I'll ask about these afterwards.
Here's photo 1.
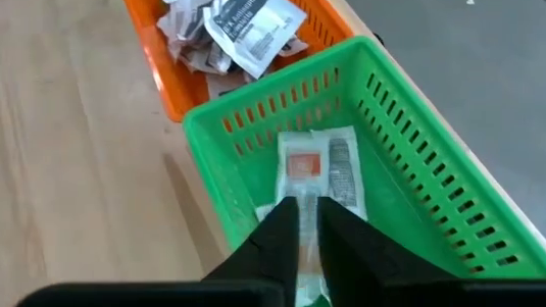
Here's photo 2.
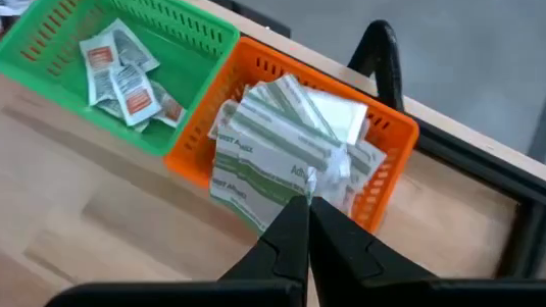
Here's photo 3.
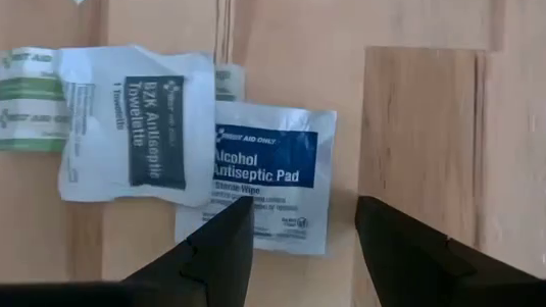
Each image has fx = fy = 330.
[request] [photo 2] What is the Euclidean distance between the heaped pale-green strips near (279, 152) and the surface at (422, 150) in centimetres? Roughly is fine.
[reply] 14 cm.
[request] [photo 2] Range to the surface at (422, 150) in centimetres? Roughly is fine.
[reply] 29 cm.
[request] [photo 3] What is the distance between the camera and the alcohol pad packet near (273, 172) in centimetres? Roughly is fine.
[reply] 11 cm.
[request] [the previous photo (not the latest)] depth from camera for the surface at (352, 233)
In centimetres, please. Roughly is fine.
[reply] 8 cm.
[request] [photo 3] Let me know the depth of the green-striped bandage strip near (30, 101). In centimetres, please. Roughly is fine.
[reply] 11 cm.
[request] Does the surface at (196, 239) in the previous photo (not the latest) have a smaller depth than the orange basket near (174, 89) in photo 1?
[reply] No.
